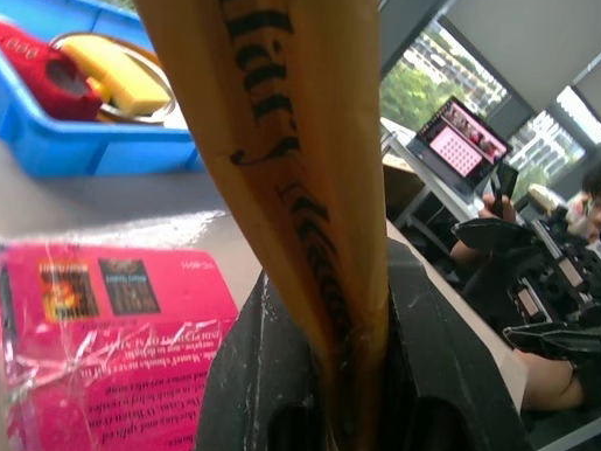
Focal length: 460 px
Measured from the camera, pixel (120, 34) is 52.8cm away.
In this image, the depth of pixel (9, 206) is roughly 31.0cm.
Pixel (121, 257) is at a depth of 28.2cm.
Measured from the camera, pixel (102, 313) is 23.1cm away.
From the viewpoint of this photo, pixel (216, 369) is 6.3cm away.
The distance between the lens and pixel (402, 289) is 7.1cm.
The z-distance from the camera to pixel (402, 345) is 6.0cm.
